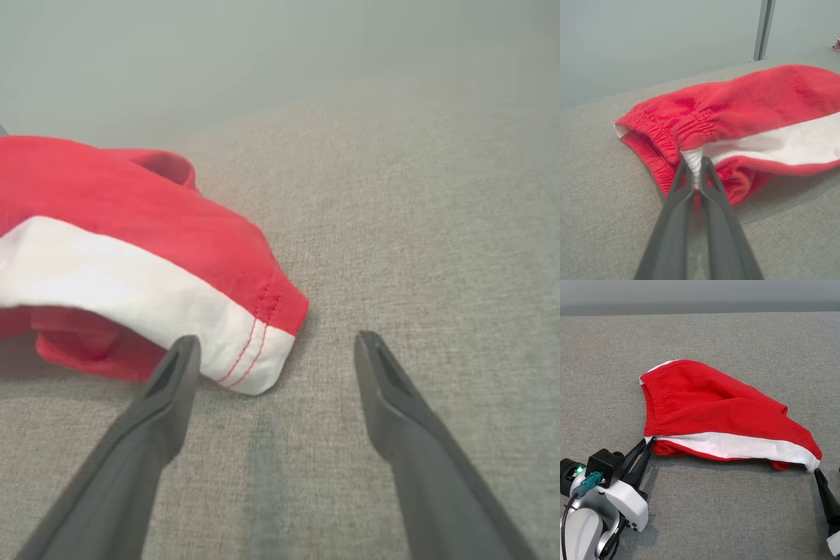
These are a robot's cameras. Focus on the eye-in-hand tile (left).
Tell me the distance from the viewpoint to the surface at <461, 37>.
21.4 in.
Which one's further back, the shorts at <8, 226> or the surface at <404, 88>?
The surface at <404, 88>.
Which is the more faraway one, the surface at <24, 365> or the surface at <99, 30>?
The surface at <99, 30>.
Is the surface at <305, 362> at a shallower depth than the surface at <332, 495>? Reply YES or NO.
NO.
